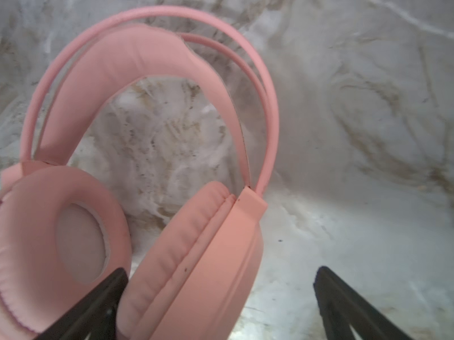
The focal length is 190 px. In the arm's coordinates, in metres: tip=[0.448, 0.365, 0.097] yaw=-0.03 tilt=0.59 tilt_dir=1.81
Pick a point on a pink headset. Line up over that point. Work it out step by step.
Pink headset: at (19, 282)
Where the gripper would land: (220, 277)
Offset right in the image ≈ -0.086 m
Offset up in the image ≈ 0.001 m
Image right, in the arm's axes = (cos(yaw), sin(yaw)) = (cos(-0.03), sin(-0.03)) = (1.000, -0.030)
Image up, in the arm's axes = (-sin(yaw), cos(yaw)) = (0.030, 1.000)
Move = offset right * image right + offset up * image up = -0.086 * (1.000, -0.030) + 0.001 * (0.030, 1.000) = (-0.086, 0.004) m
New position = tip + move = (0.448, 0.365) + (-0.086, 0.004) = (0.362, 0.369) m
Distance to move = sqrt((-0.086)^2 + 0.004^2) = 0.086 m
Lined up before moving (within 0.02 m)? 0.086 >= 0.02, so no
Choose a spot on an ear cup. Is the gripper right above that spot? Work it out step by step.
Ear cup: at (146, 298)
Where the gripper would land: (220, 277)
Offset right in the image ≈ -0.022 m
Offset up in the image ≈ 0.003 m
Image right, in the arm's axes = (cos(yaw), sin(yaw)) = (cos(-0.03), sin(-0.03)) = (1.000, -0.030)
Image up, in the arm's axes = (-sin(yaw), cos(yaw)) = (0.030, 1.000)
Move = offset right * image right + offset up * image up = -0.022 * (1.000, -0.030) + 0.003 * (0.030, 1.000) = (-0.022, 0.004) m
New position = tip + move = (0.448, 0.365) + (-0.022, 0.004) = (0.426, 0.369) m
Distance to move = sqrt((-0.022)^2 + 0.004^2) = 0.022 m
Lined up (within 0.02 m)? 0.022 >= 0.02, so no
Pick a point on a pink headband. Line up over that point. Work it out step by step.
Pink headband: at (180, 11)
Where the gripper would land: (220, 277)
Offset right in the image ≈ -0.039 m
Offset up in the image ≈ 0.178 m
Image right, in the arm's axes = (cos(yaw), sin(yaw)) = (cos(-0.03), sin(-0.03)) = (1.000, -0.030)
Image up, in the arm's axes = (-sin(yaw), cos(yaw)) = (0.030, 1.000)
Move = offset right * image right + offset up * image up = -0.039 * (1.000, -0.030) + 0.178 * (0.030, 1.000) = (-0.034, 0.179) m
New position = tip + move = (0.448, 0.365) + (-0.034, 0.179) = (0.414, 0.544) m
Distance to move = sqrt((-0.034)^2 + 0.179^2) = 0.182 m
Lined up before moving (within 0.02 m)? 0.182 >= 0.02, so no
